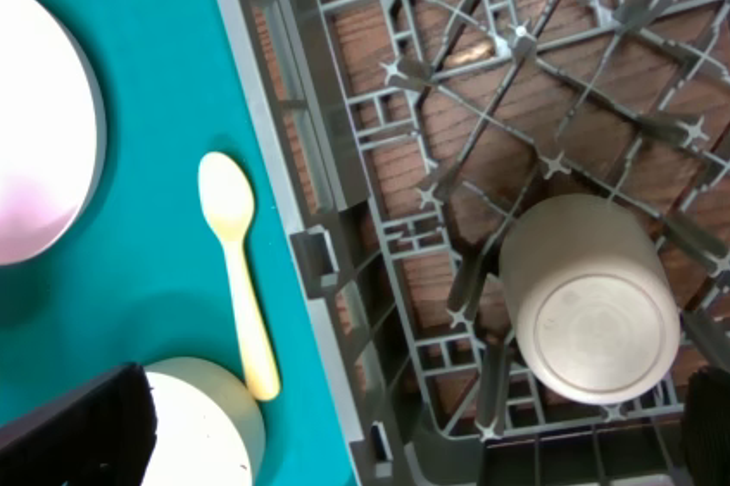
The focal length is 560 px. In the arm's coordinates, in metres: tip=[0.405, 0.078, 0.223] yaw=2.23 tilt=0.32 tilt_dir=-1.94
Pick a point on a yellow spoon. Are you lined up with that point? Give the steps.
Yellow spoon: at (226, 200)
Going straight down, the gripper lands at: (484, 192)
Offset right in the image ≈ -0.153 m
Offset up in the image ≈ -0.010 m
Image right, in the arm's axes = (cos(yaw), sin(yaw)) = (cos(2.23), sin(2.23)) = (-0.612, 0.790)
Image up, in the arm's axes = (-sin(yaw), cos(yaw)) = (-0.790, -0.612)
Move = offset right × image right + offset up × image up = -0.153 × (-0.612, 0.790) + (-0.010) × (-0.790, -0.612) = (0.102, -0.115) m
Goal = tip + move = (0.405, 0.078) + (0.102, -0.115) = (0.507, -0.037) m
Length of the move = √(0.102² + (-0.115)²) = 0.154 m
Lined up (within 0.02 m)? 0.154 ≥ 0.02, so no
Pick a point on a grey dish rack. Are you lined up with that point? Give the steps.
Grey dish rack: at (465, 450)
Going straight down, the gripper lands at: (484, 192)
Offset right in the image ≈ -0.006 m
Offset up in the image ≈ -0.145 m
Image right, in the arm's axes = (cos(yaw), sin(yaw)) = (cos(2.23), sin(2.23)) = (-0.612, 0.790)
Image up, in the arm's axes = (-sin(yaw), cos(yaw)) = (-0.790, -0.612)
Move = offset right × image right + offset up × image up = -0.006 × (-0.612, 0.790) + (-0.145) × (-0.790, -0.612) = (0.118, 0.084) m
Goal = tip + move = (0.405, 0.078) + (0.118, 0.084) = (0.523, 0.162) m
Length of the move = √(0.118² + 0.084²) = 0.145 m
Lined up (within 0.02 m)? 0.145 ≥ 0.02, so no
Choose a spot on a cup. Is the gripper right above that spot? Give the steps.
Cup: at (591, 305)
Going straight down, the gripper lands at: (484, 192)
Offset right in the image ≈ 0.044 m
Offset up in the image ≈ -0.020 m
Image right, in the arm's axes = (cos(yaw), sin(yaw)) = (cos(2.23), sin(2.23)) = (-0.612, 0.790)
Image up, in the arm's axes = (-sin(yaw), cos(yaw)) = (-0.790, -0.612)
Move = offset right × image right + offset up × image up = 0.044 × (-0.612, 0.790) + (-0.020) × (-0.790, -0.612) = (-0.011, 0.047) m
Goal = tip + move = (0.405, 0.078) + (-0.011, 0.047) = (0.394, 0.125) m
Length of the move = √((-0.011)² + 0.047²) = 0.048 m
Lined up (within 0.02 m)? 0.048 ≥ 0.02, so no
